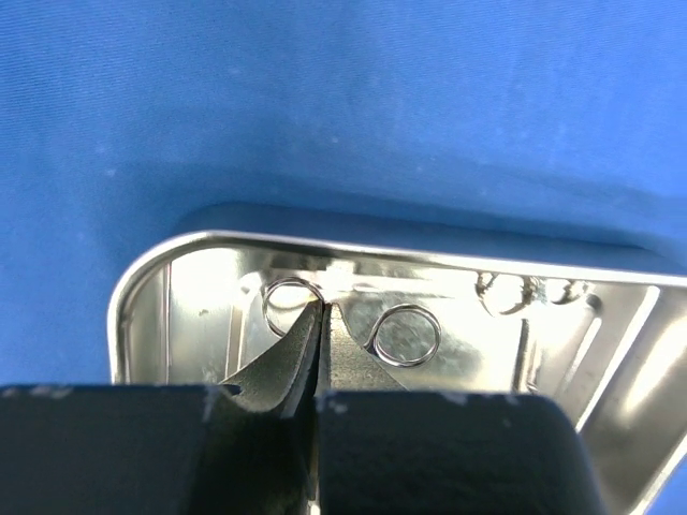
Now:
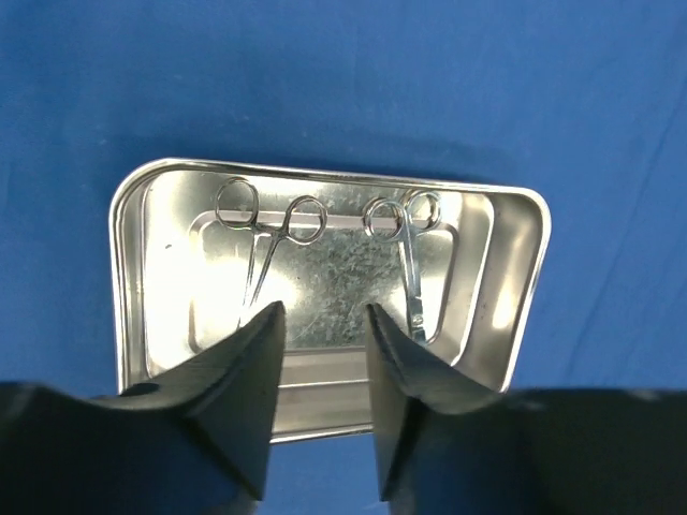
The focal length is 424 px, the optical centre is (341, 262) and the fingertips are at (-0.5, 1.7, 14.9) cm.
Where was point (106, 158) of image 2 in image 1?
[116, 197]
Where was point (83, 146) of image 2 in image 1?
[80, 176]
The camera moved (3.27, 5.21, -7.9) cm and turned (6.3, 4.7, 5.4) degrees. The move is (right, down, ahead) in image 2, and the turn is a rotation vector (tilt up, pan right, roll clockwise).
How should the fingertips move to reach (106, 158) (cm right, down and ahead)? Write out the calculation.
Match in image 1: (116, 197)
Lens distortion: small
Without the rotation = (116, 197) rotated by (-6.3, -4.7, -5.4) degrees = (68, 266)
Shift in y = 266 - 158 = 108 px
Pixels from centre = 266 - 262 = 4 px
Depth = (focal length * move down - pixels from centre * move ahead) / shift = (424 * 5.21 - 4 * (-7.9)) / 108 = (2209.04 - (-31.6)) / 108 = 2240.64 / 108 = 20.7 cm
Right of the camera ≈ -11.6 cm
Down from the camera ≈ -5.2 cm
From the fingertips = (right, down, depth) - fingertips = (-11.6, -5.2, 20.7) - (-0.5, 1.7, 14.9) = (-11.1, -6.9, 5.8) cm
Would closing now pinch that exact spot? no
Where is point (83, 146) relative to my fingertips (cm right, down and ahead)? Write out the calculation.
Match in image 1: (80, 176)
Lens distortion: small
Without the rotation = (80, 176) rotated by (-6.3, -4.7, -5.4) degrees = (28, 248)
Shift in y = 248 - 146 = 102 px
Pixels from centre = 248 - 262 = -14 px
Depth = (focal length * move down - pixels from centre * move ahead) / shift = (424 * 5.21 - (-14) * (-7.9)) / 102 = (2209.04 - 110.6) / 102 = 2098.44 / 102 = 20.6 cm
Right of the camera ≈ -12.7 cm
Down from the camera ≈ -5.7 cm
From the fingertips = (right, down, depth) - fingertips = (-12.7, -5.7, 20.6) - (-0.5, 1.7, 14.9) = (-12.2, -7.4, 5.7) cm
Would closing now pinch that exact spot? no
